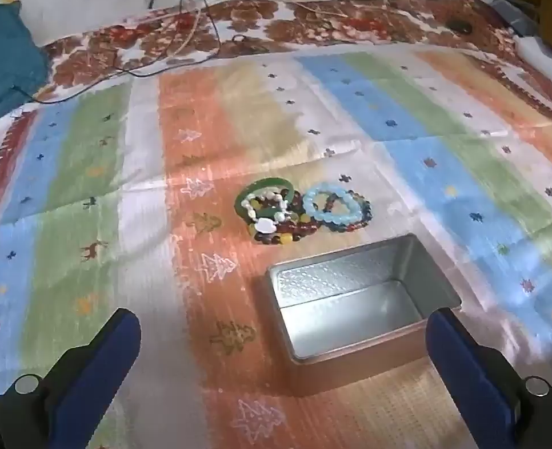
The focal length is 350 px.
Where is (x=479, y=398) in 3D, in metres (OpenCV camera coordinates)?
(0.052, 0.045, 0.071)

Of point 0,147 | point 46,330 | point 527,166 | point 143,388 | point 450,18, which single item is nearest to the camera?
point 143,388

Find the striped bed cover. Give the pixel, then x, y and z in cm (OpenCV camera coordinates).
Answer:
(174, 158), at (-15.0, -9.6, 49.6)

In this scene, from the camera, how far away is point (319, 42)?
838 millimetres

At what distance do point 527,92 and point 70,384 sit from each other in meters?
1.04

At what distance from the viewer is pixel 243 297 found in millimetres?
336

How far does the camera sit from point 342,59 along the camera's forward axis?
29.93 inches

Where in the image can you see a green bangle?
(265, 190)

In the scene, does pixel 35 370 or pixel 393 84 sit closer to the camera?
pixel 35 370

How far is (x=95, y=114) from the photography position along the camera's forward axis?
23.48 inches

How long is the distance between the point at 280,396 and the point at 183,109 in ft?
1.65

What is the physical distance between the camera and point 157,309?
319 millimetres

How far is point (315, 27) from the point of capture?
88.4 cm

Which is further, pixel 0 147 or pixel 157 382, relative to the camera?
pixel 0 147

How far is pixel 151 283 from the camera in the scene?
1.118ft

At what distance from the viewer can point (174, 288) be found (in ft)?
1.10

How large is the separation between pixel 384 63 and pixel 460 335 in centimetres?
81.3

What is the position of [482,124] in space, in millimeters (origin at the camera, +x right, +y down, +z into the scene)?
(395, -190, 572)

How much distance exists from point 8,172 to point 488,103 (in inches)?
38.25

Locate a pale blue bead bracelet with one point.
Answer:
[329,204]
